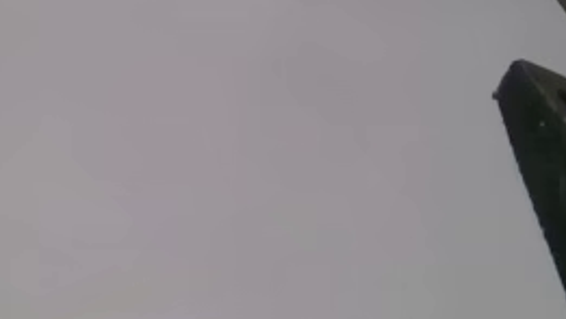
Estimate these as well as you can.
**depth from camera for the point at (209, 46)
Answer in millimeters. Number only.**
419

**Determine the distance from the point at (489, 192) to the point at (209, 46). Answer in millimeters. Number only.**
174

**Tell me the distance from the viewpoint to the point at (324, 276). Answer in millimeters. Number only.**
313

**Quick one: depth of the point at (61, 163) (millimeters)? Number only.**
331

